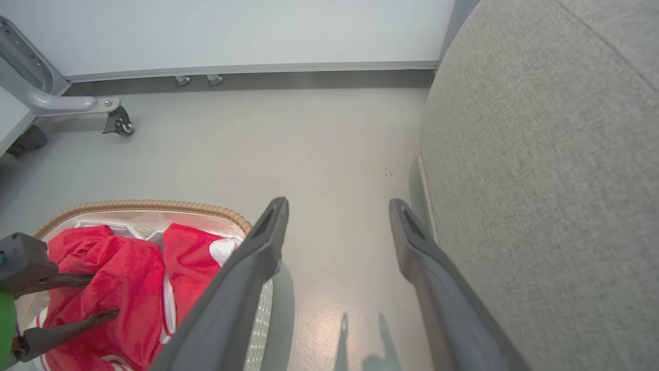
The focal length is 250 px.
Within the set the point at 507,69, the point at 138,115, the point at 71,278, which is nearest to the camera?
the point at 507,69

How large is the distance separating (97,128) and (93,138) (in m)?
0.035

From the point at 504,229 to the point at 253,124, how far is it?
532 mm

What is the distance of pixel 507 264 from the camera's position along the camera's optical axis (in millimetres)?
156

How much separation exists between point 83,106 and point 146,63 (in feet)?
0.549

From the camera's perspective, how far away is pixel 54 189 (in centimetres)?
51.7

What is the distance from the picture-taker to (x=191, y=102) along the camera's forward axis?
0.637m

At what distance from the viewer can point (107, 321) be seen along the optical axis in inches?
9.72

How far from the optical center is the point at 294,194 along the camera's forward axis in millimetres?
468

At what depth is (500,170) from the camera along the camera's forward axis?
0.552 ft

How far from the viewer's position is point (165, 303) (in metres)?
0.277

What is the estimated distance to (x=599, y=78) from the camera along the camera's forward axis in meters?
0.125

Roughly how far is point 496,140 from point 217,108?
0.612 metres

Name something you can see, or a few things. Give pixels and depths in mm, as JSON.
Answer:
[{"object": "floor", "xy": [334, 145], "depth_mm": 527}, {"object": "seat", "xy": [541, 180], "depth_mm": 139}]

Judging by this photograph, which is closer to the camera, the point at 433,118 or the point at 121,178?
the point at 433,118

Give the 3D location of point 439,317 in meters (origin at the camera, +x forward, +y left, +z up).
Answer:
(0.064, -0.028, -0.034)

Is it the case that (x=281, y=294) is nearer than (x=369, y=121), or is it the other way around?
(x=281, y=294)

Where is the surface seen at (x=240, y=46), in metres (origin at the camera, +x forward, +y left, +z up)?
(0.539, 0.191, 0.298)
